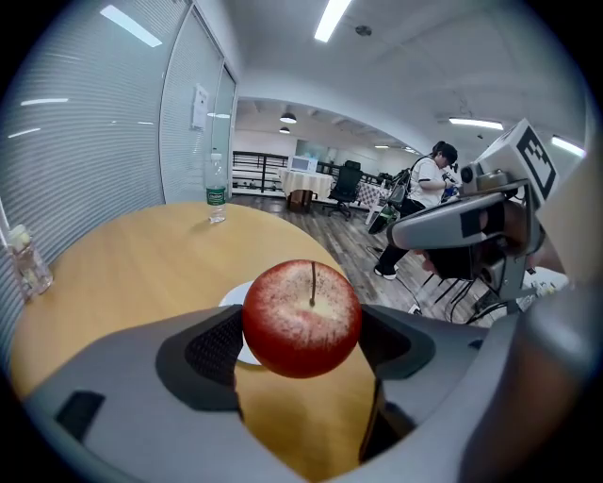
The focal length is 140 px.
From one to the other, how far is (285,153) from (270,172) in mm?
1119

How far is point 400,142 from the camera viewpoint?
9.344 ft

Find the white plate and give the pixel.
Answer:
(237,301)

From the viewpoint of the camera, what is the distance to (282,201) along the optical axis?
10.085 feet

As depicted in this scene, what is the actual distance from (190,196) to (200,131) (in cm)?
77.7

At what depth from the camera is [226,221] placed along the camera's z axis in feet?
1.571

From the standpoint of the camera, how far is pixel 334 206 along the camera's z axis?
3296 mm

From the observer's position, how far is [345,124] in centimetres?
341.8

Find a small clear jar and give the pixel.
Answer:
(28, 264)

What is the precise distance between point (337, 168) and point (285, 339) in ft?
11.841

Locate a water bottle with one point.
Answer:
(216, 194)

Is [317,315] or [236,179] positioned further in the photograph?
[236,179]

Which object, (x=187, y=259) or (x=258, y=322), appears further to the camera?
(x=187, y=259)

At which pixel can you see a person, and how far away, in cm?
[426,198], 96.7 cm

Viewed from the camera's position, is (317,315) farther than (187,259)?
No

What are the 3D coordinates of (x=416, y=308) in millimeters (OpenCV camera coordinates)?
(1150, 686, 1097)

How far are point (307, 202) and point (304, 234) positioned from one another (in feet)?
7.921

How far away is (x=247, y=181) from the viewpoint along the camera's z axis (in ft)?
10.460

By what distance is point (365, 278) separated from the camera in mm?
1416

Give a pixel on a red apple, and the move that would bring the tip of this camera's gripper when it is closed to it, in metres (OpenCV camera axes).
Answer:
(302,319), offset (-0.007, -0.016, -0.049)

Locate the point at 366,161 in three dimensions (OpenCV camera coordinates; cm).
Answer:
(221.0, -263.5, 416.5)

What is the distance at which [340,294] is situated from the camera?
0.075m
